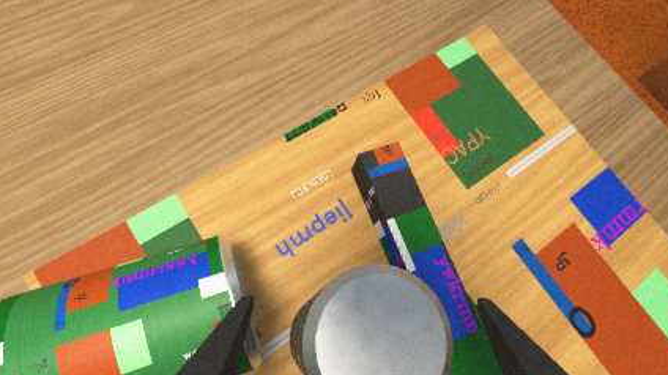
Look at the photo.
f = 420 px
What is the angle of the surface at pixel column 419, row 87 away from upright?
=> 90 deg
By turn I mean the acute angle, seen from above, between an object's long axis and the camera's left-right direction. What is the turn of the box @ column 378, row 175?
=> 69 deg
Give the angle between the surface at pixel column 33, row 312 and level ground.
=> 35 deg
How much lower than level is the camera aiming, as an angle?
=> 70 deg
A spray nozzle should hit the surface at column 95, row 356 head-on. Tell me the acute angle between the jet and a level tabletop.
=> 80 deg
